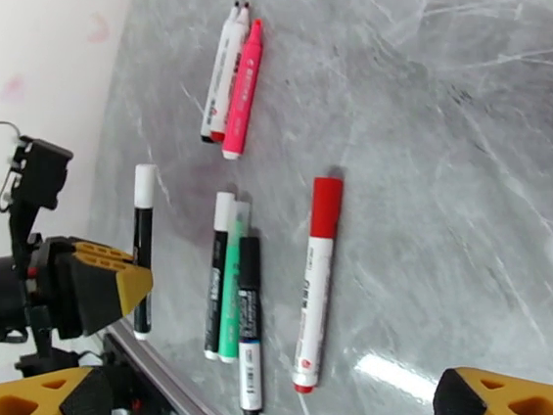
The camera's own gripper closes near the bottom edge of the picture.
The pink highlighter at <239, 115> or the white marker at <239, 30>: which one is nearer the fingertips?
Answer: the pink highlighter
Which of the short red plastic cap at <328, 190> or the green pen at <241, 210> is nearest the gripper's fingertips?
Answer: the short red plastic cap
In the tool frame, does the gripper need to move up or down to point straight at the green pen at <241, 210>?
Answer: down
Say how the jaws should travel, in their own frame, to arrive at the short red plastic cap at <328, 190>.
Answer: 1.3 inches to the right, 1.3 inches down and 6.8 inches forward
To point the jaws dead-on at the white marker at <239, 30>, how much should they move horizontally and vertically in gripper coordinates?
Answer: 1.2 inches to the left and 2.0 inches up
